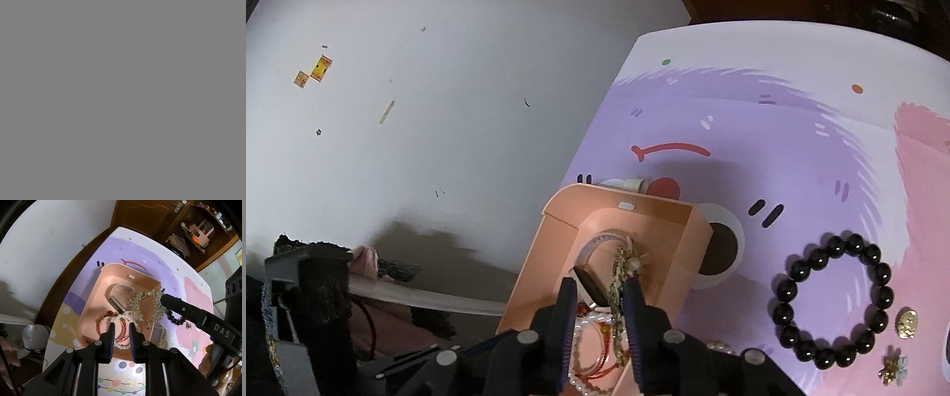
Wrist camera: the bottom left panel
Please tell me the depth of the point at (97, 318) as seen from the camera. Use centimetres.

approx. 18.5 cm

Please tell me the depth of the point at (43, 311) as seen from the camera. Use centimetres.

approx. 68.1 cm

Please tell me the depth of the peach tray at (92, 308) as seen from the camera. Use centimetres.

approx. 18.8 cm

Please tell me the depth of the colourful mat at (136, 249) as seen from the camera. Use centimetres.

approx. 28.3 cm

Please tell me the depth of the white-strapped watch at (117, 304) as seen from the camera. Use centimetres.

approx. 18.2 cm

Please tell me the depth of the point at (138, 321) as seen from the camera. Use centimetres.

approx. 20.3 cm

